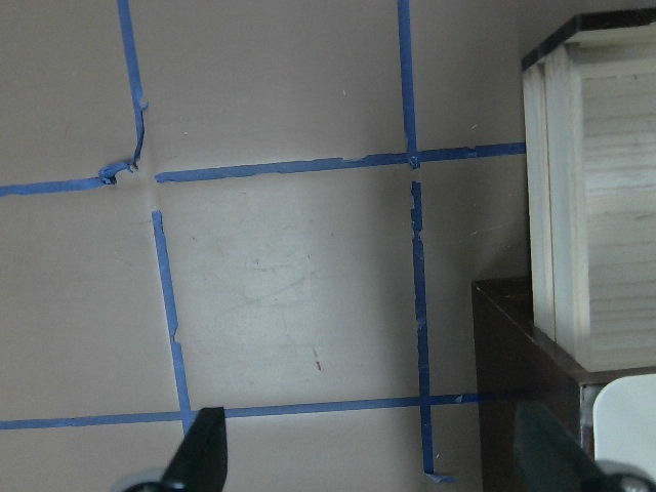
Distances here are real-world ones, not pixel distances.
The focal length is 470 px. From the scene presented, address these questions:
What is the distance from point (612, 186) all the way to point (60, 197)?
45.3cm

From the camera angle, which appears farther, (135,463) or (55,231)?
(135,463)

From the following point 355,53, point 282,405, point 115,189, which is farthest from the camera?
point 282,405

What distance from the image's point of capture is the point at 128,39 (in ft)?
1.345

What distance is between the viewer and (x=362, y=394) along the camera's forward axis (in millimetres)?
466

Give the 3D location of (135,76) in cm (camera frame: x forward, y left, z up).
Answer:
(41.6, 17.3, 14.8)

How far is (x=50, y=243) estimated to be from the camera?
445 millimetres

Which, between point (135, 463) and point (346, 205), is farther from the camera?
point (135, 463)

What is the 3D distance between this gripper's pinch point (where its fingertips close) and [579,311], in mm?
187

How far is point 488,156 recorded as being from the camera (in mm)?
421

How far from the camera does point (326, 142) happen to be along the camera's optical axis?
42.3 cm

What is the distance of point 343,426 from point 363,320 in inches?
4.44

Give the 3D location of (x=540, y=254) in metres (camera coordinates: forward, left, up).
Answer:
(0.325, -0.143, -0.007)

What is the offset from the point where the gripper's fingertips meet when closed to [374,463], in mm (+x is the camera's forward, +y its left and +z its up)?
(318, -31, -163)

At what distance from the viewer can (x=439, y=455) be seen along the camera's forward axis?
0.475 meters

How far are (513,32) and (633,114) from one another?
141mm

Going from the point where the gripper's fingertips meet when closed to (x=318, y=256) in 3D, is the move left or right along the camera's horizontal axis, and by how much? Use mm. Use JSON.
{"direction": "left", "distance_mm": 25}

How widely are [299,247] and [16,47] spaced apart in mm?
304

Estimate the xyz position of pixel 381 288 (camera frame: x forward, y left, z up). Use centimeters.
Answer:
(44.6, -4.6, -4.1)

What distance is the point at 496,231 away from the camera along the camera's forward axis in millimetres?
433

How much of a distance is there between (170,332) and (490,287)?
0.304m

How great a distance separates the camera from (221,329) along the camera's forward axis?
1.499 feet

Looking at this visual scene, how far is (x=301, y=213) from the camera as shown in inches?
17.11

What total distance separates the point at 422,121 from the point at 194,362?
31.4 cm

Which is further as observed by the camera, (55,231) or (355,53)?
(55,231)

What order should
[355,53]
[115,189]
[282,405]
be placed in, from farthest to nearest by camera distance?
[282,405] > [115,189] > [355,53]

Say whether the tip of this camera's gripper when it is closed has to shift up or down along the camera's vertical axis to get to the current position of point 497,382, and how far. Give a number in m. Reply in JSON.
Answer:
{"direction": "down", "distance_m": 0.056}
